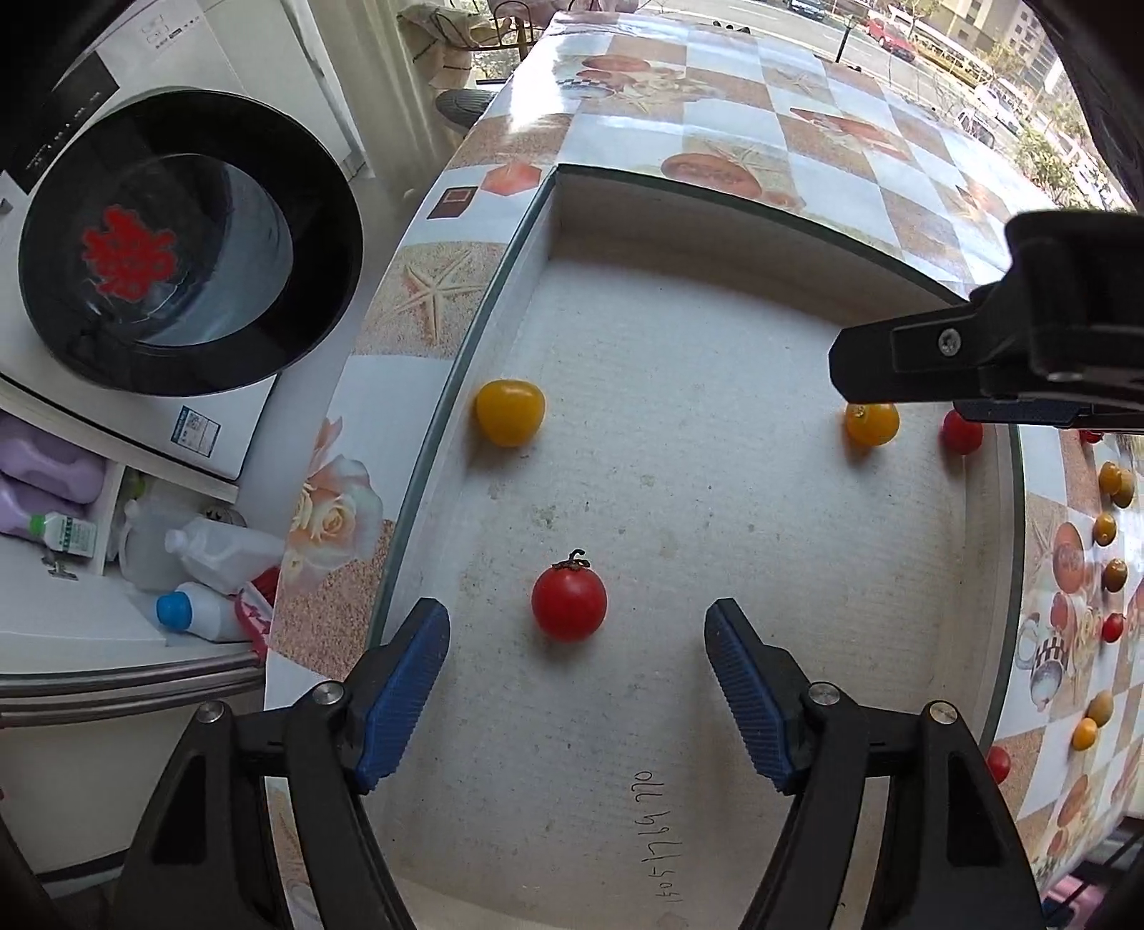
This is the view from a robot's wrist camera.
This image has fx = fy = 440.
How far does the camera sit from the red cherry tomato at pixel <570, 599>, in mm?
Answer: 114
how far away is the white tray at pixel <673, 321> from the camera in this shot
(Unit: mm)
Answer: 154
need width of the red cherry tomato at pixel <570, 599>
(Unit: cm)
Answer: 2.1
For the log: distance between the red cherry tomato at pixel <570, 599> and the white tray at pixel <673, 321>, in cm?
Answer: 10.7
